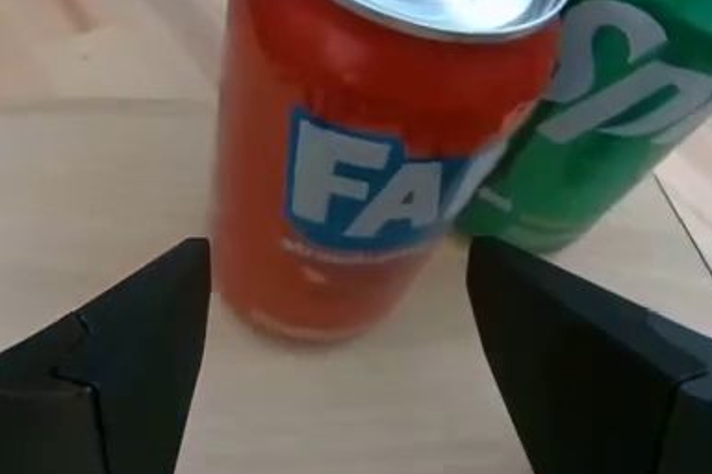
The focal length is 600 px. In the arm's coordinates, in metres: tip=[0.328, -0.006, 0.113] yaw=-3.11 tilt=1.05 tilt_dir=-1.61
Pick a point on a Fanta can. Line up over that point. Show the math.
Fanta can: pixel (379, 97)
Where the gripper would land: (292, 401)
Error right in the picture ≈ 0.001 m
Error up in the picture ≈ 0.016 m
Picture right, in the arm's axes = (cos(yaw), sin(yaw)) = (cos(-3.11), sin(-3.11)) = (-1.000, -0.032)
Picture up, in the arm's axes = (-sin(yaw), cos(yaw)) = (0.032, -1.000)
Move = error right × picture right + error up × picture up = 0.001 × (-1.000, -0.032) + 0.016 × (0.032, -1.000) = (0.000, -0.016) m
Goal = tip + move = (0.328, -0.006) + (0.000, -0.016) = (0.328, -0.022) m
Length of the move = √(0.000² + (-0.016)²) = 0.016 m
Lined up before moving (within 0.02 m)? 0.016 < 0.02, so yes
